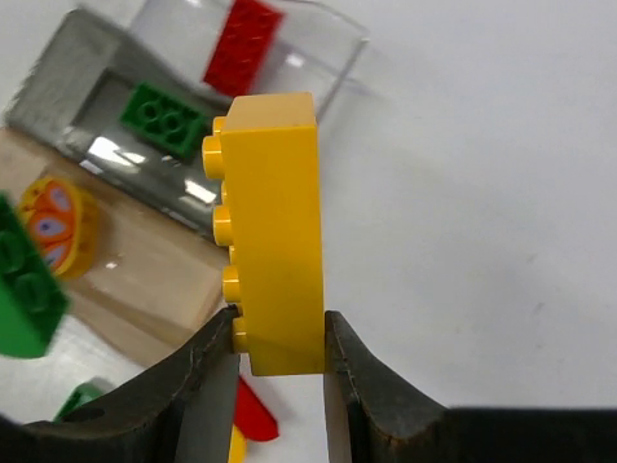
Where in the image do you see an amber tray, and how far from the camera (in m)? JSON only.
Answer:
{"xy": [166, 294], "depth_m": 0.351}

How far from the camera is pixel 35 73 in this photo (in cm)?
29.4

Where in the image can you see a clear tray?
(331, 31)

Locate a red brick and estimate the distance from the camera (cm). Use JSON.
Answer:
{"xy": [241, 42], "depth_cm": 33.4}

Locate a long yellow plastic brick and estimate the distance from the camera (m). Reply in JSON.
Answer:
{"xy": [270, 224], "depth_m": 0.111}

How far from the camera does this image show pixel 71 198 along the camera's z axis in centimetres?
31.8

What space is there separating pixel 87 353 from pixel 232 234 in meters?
0.277

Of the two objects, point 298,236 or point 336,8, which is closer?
point 298,236

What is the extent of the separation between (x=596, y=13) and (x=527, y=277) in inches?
8.55

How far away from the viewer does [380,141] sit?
38.0 centimetres

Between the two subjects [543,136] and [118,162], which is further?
[543,136]

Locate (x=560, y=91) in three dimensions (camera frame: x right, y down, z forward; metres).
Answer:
(0.195, -0.108, 0.400)

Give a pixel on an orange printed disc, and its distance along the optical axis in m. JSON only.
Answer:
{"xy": [60, 224], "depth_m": 0.315}

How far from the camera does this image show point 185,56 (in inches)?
14.58

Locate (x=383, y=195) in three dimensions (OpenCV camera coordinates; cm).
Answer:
(5.5, -2.6, 37.6)

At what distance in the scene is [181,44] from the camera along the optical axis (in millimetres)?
371

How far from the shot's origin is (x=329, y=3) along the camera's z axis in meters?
0.387

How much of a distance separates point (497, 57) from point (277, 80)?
170 mm

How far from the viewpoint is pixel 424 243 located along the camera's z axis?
14.78 inches

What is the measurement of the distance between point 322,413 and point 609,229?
25.9 cm

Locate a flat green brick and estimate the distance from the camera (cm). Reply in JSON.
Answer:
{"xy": [163, 117], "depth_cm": 34.1}

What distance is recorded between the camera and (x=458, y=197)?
382 millimetres
